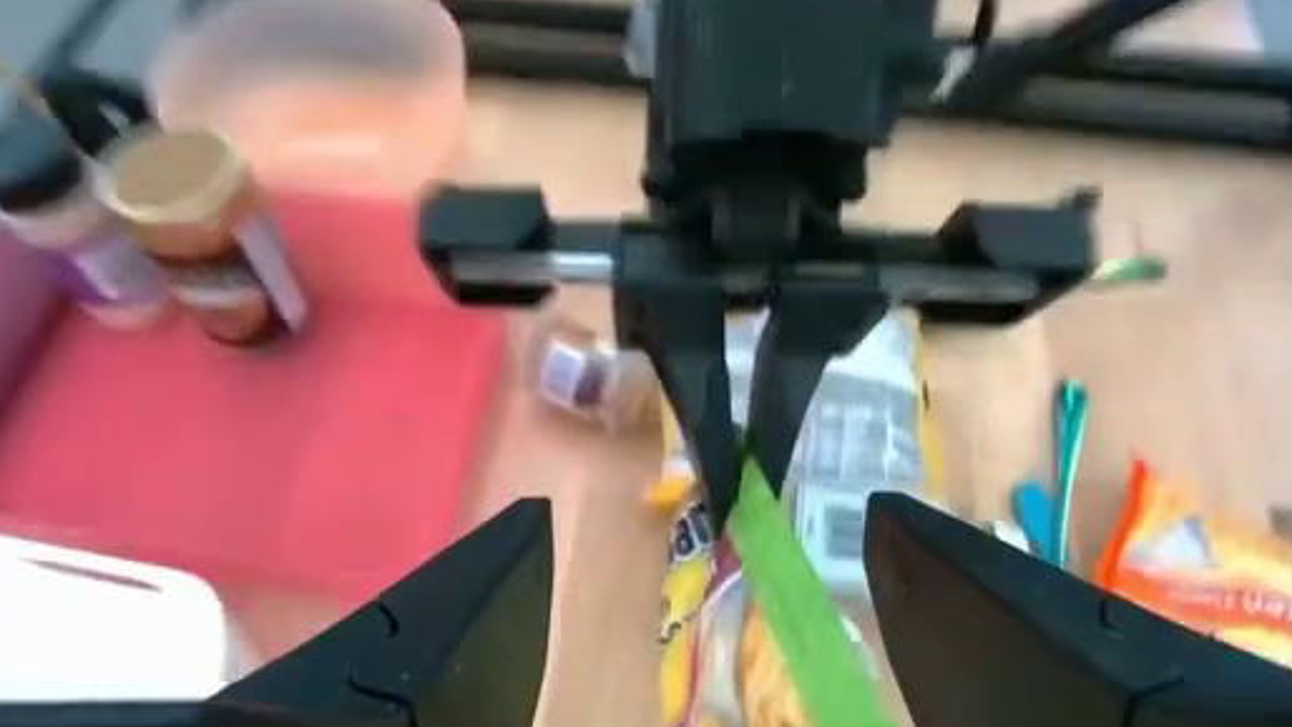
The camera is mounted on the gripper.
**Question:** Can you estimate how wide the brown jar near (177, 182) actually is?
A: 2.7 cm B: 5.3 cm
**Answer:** B: 5.3 cm

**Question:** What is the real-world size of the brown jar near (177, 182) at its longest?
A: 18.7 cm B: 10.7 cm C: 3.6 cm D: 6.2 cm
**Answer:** B: 10.7 cm

